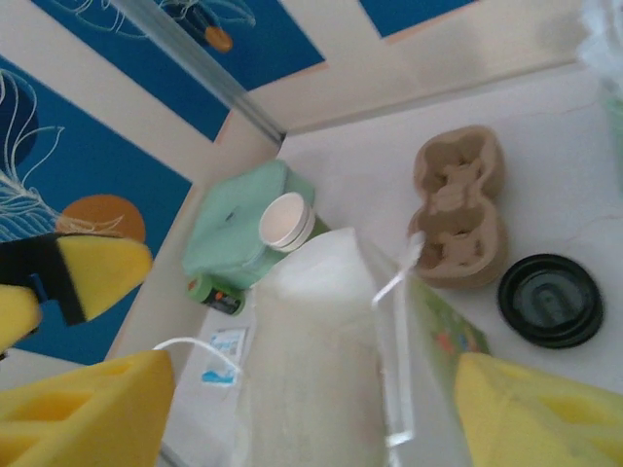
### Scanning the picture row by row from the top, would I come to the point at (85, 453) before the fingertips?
No

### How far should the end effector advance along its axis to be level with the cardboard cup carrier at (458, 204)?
~35.4 cm

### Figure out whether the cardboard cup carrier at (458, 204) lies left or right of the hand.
Right

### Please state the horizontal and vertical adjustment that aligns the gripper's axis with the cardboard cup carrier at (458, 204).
17.2 cm to the right, then 10.1 cm down

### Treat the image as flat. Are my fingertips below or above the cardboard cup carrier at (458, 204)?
Below

